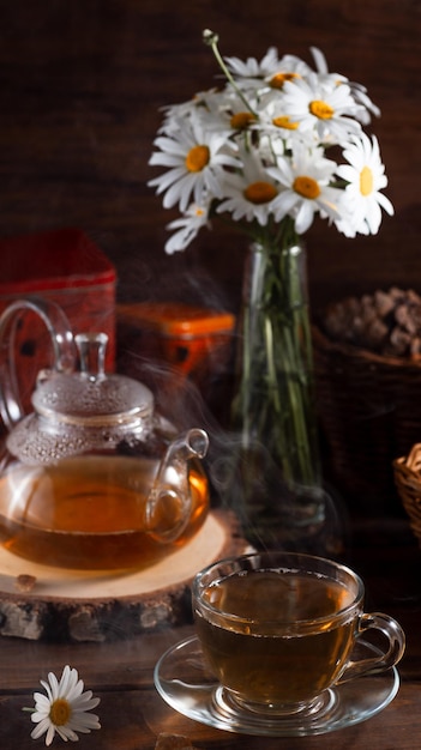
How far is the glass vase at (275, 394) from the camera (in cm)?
136.2
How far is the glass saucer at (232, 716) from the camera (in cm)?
106.5
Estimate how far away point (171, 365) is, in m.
1.48
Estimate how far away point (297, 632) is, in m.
1.06
